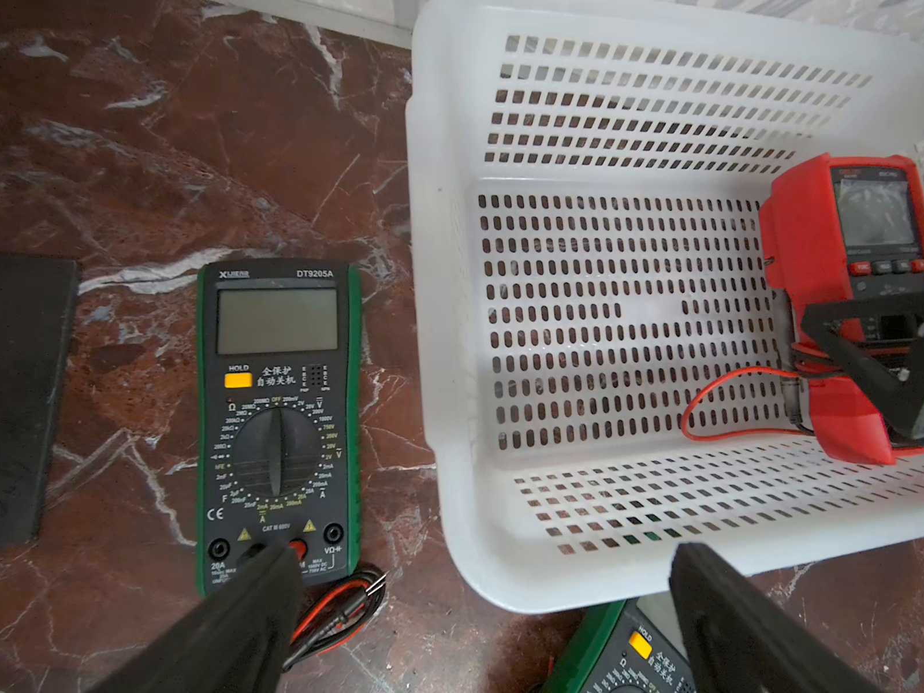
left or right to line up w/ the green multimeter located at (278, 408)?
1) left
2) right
1)

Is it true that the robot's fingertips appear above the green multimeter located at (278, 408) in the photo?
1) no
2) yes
1)

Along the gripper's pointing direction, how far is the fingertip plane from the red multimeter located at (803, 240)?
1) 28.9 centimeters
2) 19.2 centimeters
2)

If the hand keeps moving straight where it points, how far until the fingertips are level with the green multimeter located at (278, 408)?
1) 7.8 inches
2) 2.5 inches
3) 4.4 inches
3)

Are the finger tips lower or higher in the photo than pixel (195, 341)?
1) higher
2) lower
2)

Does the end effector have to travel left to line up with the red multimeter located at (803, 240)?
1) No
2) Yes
1)

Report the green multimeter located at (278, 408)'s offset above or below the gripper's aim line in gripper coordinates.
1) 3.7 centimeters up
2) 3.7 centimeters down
2)

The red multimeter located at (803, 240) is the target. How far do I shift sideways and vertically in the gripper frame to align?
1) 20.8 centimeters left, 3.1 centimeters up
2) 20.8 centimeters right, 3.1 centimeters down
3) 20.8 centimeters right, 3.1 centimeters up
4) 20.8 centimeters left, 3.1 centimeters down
3)

